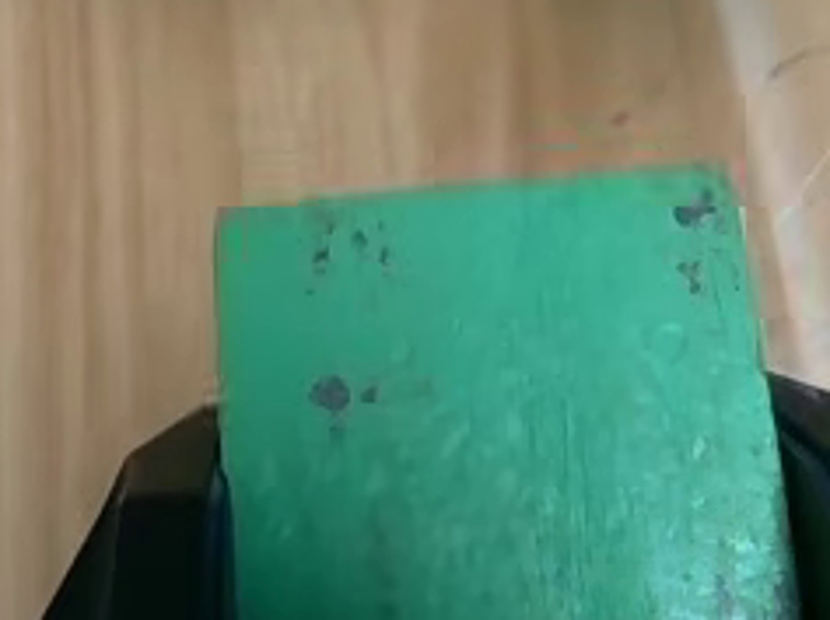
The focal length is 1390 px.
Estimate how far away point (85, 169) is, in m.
0.238
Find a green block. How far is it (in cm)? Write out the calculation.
Position in the image: (502, 460)
Edge pixels: (224, 475), (772, 429)
Size in pixels = √((772 - 224)² + (475 - 429)²) = 550 px
Real size ≈ 4.0 cm
Depth = focal length × real size / size in pixels = 1390 × 4.0 / 550 = 10.1 cm
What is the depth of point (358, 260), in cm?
10.7
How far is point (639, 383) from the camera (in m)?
0.103
